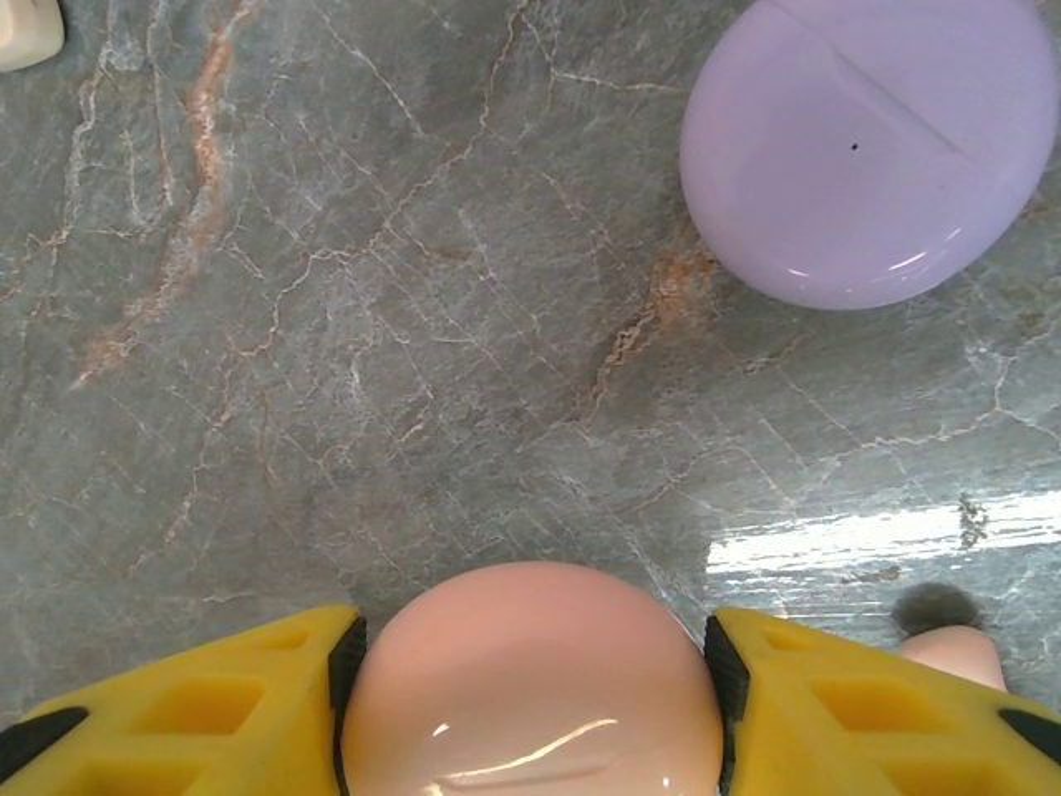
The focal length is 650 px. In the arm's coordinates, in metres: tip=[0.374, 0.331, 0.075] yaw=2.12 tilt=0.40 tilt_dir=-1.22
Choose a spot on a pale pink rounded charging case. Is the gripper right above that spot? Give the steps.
Pale pink rounded charging case: at (531, 687)
Where the gripper would land: (539, 636)
Error right in the picture ≈ 0.006 m
Error up in the picture ≈ 0.010 m (measured in the arm's xy plane; from this camera angle, the point appears below the landing spot)
Picture right, in the arm's axes = (cos(yaw), sin(yaw)) = (cos(2.12), sin(2.12)) = (-0.522, 0.853)
Picture up, in the arm's axes = (-sin(yaw), cos(yaw)) = (-0.853, -0.522)
Move = error right × picture right + error up × picture up = 0.006 × (-0.522, 0.853) + 0.010 × (-0.853, -0.522) = (-0.012, 0.000) m
New position = tip + move = (0.374, 0.331) + (-0.012, 0.000) = (0.362, 0.331) m
Distance to move = √((-0.012)² + 0.000²) = 0.012 m
Lined up (within 0.02 m)? 0.012 < 0.02, so yes
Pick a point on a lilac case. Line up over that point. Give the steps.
Lilac case: at (871, 150)
Where the gripper would land: (539, 636)
Error right in the picture ≈ 0.034 m
Error up in the picture ≈ 0.066 m
Picture right, in the arm's axes = (cos(yaw), sin(yaw)) = (cos(2.12), sin(2.12)) = (-0.522, 0.853)
Picture up, in the arm's axes = (-sin(yaw), cos(yaw)) = (-0.853, -0.522)
Move = error right × picture right + error up × picture up = 0.034 × (-0.522, 0.853) + 0.066 × (-0.853, -0.522) = (-0.074, -0.005) m
New position = tip + move = (0.374, 0.331) + (-0.074, -0.005) = (0.300, 0.326) m
Distance to move = √((-0.074)² + (-0.005)²) = 0.074 m
Lined up to begin with (within 0.02 m)? 0.074 ≥ 0.02, so no
